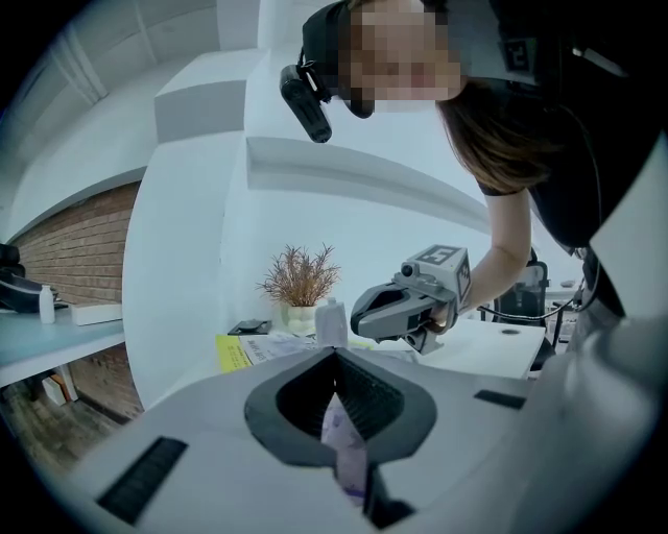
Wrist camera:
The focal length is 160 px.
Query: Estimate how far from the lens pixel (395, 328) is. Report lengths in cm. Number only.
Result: 16.1
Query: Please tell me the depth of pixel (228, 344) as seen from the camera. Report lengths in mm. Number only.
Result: 252
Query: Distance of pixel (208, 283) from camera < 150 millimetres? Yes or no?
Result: No
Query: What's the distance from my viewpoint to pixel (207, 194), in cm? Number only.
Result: 39.0
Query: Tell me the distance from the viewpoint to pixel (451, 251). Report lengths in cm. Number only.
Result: 19.8
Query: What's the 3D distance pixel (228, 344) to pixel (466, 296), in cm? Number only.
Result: 41.4
